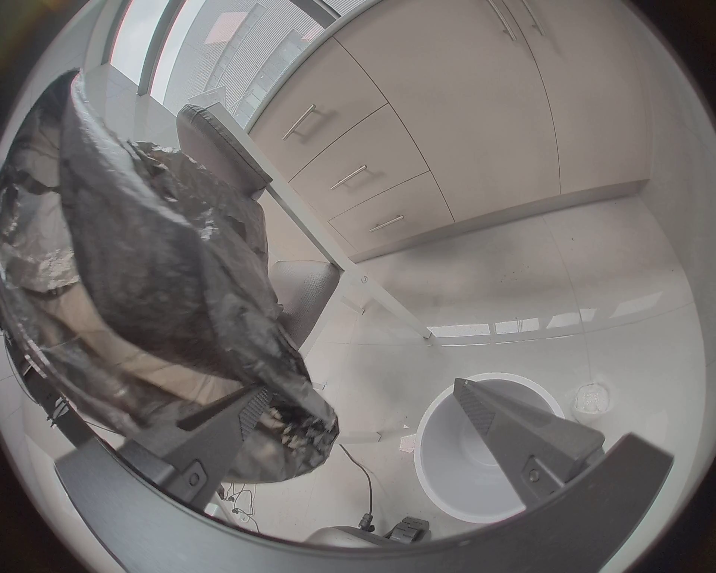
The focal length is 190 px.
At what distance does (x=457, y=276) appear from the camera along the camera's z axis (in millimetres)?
648

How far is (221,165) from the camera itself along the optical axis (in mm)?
209

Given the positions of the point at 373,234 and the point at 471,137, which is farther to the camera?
the point at 373,234

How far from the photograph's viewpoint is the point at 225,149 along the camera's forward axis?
0.614 feet

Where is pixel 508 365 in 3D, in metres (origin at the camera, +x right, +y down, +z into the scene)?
(0.396, 0.204, 0.405)

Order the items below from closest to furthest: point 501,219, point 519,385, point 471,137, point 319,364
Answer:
point 519,385 → point 471,137 → point 501,219 → point 319,364

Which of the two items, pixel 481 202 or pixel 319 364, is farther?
pixel 319 364

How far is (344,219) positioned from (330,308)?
51.7 cm

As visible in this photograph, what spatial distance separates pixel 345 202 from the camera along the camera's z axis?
679 mm

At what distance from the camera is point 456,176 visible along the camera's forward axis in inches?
19.22

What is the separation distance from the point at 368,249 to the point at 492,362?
663 millimetres

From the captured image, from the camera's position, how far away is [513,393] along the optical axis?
241mm

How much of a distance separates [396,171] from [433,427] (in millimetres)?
647

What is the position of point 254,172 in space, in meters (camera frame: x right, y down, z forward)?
(-0.139, -0.154, 0.216)

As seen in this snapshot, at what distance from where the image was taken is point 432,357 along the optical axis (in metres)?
0.559

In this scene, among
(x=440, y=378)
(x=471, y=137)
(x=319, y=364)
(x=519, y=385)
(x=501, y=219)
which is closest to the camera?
(x=519, y=385)

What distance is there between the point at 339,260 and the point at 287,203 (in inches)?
5.14

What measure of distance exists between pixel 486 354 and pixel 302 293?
504 millimetres

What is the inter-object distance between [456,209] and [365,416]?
76.6cm

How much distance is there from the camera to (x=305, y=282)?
0.359 m

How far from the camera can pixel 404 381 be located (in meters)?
0.573

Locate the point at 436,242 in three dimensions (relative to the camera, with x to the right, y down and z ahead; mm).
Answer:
(343, -194, 796)

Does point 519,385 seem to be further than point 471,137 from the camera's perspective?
No
